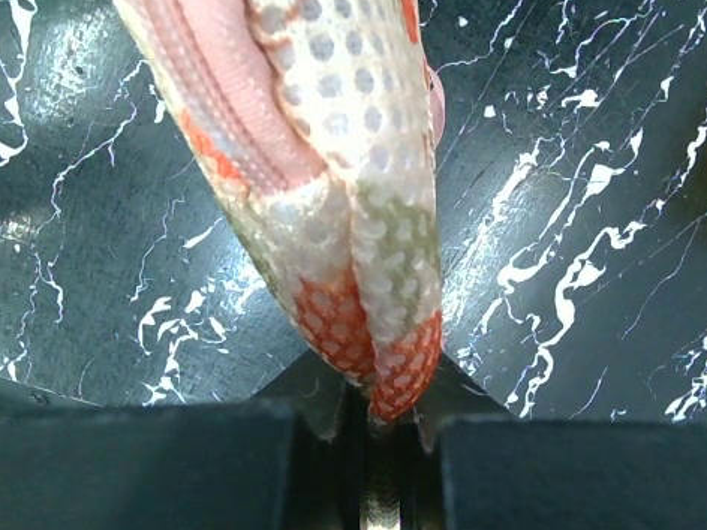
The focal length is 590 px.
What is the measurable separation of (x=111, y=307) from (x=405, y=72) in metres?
0.301

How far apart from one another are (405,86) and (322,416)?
0.044 metres

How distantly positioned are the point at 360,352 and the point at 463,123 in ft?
0.814

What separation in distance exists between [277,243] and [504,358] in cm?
32.6

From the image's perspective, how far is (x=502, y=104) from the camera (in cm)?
30.6

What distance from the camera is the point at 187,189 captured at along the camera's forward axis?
0.310m

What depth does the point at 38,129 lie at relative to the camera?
291mm

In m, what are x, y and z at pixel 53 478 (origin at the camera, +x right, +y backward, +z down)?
(-0.017, -0.034, 0.012)

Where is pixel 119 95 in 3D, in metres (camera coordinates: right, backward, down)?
(-0.113, -0.287, -0.083)

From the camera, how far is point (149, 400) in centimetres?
36.3

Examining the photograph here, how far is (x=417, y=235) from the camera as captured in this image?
0.075 meters

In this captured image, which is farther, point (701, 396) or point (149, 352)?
point (701, 396)

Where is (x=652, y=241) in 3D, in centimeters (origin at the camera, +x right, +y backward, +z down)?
(18.6, -35.0, -1.4)

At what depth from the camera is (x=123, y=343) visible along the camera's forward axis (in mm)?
345

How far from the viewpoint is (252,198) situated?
71 millimetres

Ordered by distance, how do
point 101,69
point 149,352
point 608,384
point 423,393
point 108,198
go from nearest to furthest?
point 423,393
point 101,69
point 108,198
point 149,352
point 608,384

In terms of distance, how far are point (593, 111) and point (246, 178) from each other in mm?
293

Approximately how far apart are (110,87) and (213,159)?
25.0 centimetres

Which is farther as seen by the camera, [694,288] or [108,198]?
[694,288]

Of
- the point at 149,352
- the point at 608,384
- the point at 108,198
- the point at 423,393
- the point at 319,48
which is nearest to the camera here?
the point at 319,48

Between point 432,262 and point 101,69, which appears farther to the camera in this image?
point 101,69

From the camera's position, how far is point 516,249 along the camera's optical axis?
13.49 inches

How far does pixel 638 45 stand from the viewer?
0.298m
